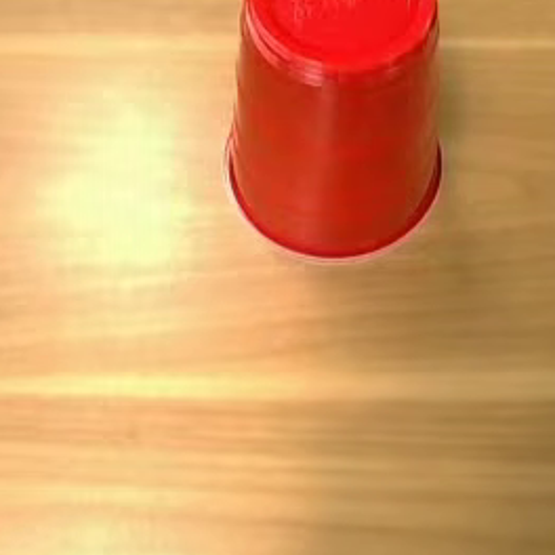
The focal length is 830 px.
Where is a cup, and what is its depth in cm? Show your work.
Pixel: (335, 150)
Opposite edges: (238, 90), (436, 90)
Size in the image = 436 − 238 = 198 px
Physical size ≈ 6.9 cm
Distance from the camera = focal length × physical size ÷ size in the image = 830 × 6.9 ÷ 198 = 28.9 cm
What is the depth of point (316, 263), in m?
0.346
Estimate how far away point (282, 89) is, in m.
0.264
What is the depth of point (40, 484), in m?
0.306
